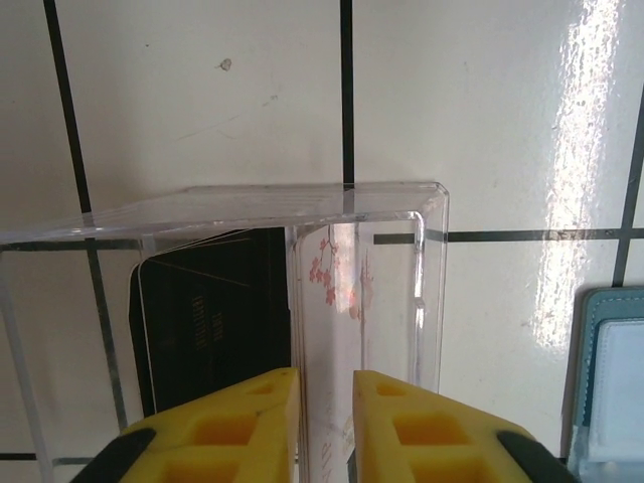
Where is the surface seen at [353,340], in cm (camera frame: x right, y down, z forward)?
(1.1, 3.2, 13.1)

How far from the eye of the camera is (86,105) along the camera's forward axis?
141 mm

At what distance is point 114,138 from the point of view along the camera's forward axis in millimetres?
144

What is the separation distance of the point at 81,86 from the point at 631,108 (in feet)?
0.623

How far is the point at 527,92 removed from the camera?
0.133 metres

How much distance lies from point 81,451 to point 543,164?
22.7 cm

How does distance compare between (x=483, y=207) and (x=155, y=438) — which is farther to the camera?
(x=483, y=207)

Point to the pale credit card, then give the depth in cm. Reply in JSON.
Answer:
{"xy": [337, 302], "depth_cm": 11.7}

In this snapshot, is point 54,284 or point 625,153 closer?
point 625,153

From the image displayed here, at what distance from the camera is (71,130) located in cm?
14.4

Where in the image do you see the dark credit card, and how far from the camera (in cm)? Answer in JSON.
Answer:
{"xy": [216, 322], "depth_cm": 10.9}

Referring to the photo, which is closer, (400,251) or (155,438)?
(155,438)

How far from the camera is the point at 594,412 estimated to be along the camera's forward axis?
155 millimetres

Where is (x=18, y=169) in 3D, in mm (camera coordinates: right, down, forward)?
(-113, -28, 148)

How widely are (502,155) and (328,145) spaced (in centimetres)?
6.1

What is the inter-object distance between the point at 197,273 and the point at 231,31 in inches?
3.35

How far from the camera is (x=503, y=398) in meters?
0.162

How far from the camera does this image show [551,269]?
5.82 inches

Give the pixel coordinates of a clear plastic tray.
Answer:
[428,292]

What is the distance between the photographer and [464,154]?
0.457 ft
